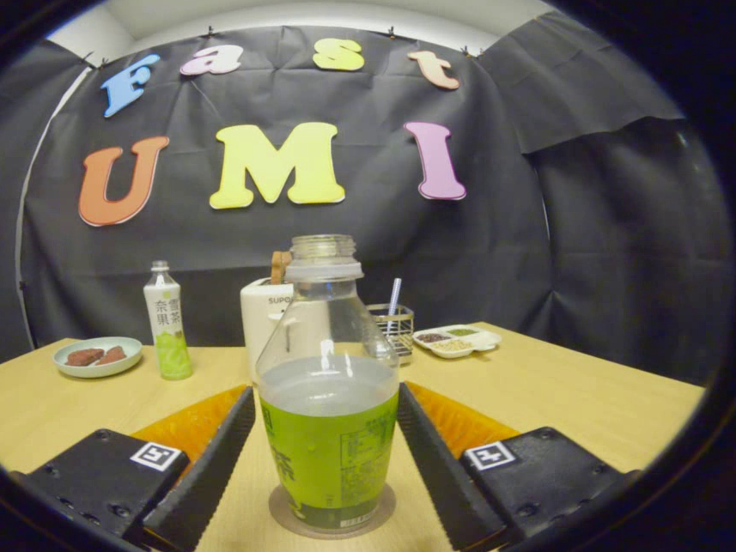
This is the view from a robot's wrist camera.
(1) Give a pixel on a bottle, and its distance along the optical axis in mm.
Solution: (x=329, y=410), 99 millimeters
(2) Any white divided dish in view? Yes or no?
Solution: yes
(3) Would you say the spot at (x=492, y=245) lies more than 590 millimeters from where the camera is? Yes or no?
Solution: yes
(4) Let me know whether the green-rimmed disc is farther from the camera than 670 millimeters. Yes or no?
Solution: no green-rimmed disc in this image
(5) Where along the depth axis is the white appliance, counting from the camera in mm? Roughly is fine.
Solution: 334 millimeters
